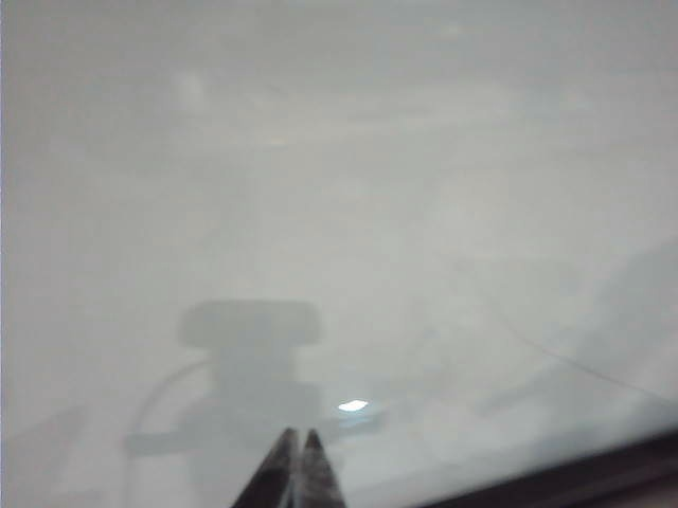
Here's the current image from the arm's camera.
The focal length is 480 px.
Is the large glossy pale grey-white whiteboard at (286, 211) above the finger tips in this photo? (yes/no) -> Yes.
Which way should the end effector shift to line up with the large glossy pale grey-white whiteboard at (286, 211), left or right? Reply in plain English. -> With respect to the fingers, the large glossy pale grey-white whiteboard at (286, 211) is located on the left.
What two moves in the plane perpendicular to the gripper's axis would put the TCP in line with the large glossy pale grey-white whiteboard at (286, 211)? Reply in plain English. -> The sideways and vertical offset from the gripper's axis to the large glossy pale grey-white whiteboard at (286, 211) is 34 mm left and 51 mm down.
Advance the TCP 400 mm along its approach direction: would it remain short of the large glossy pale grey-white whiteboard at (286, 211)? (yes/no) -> No
